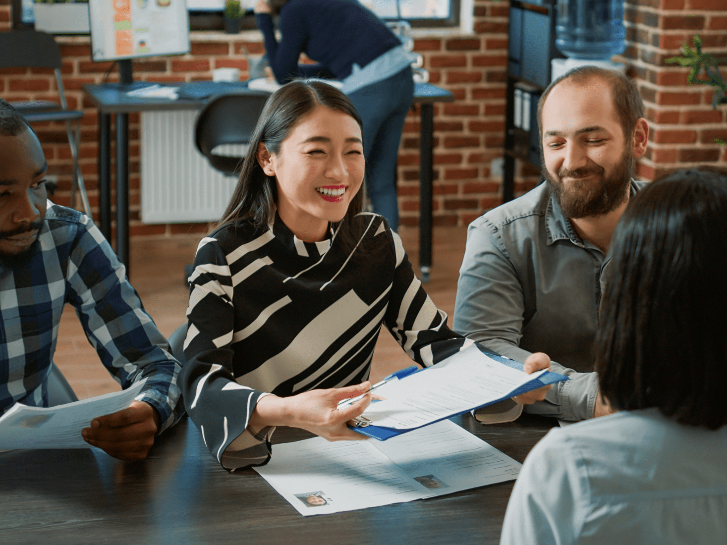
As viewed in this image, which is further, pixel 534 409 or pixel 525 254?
pixel 525 254

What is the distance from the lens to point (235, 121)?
140 inches

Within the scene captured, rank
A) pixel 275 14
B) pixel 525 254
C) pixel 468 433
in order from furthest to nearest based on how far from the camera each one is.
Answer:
pixel 275 14
pixel 525 254
pixel 468 433

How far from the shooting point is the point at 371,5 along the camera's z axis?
193 inches

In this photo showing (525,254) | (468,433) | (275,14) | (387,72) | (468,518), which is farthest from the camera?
(275,14)

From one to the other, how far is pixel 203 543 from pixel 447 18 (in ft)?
14.5

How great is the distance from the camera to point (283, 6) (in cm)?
357

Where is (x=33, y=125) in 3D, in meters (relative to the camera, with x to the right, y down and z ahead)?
(-1.67, -0.74, 4.48)

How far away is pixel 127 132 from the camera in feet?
12.3

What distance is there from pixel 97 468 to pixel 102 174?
2880 mm

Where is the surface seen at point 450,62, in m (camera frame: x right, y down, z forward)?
(0.48, -1.15, 4.89)

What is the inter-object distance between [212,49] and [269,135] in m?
3.31

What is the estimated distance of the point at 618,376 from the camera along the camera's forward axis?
0.73 metres

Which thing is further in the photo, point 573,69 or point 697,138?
point 697,138

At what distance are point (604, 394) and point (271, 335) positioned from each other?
0.79 meters

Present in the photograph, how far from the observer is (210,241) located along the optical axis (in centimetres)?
144

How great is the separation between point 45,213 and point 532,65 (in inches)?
138

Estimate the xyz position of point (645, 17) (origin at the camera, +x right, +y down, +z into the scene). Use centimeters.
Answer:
(117, -106, 372)

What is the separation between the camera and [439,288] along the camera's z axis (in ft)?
13.5

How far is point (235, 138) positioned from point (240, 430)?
8.31 feet

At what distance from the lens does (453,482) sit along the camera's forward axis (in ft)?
3.71

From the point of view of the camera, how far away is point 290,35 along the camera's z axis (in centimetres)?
355

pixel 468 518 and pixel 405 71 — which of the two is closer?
pixel 468 518
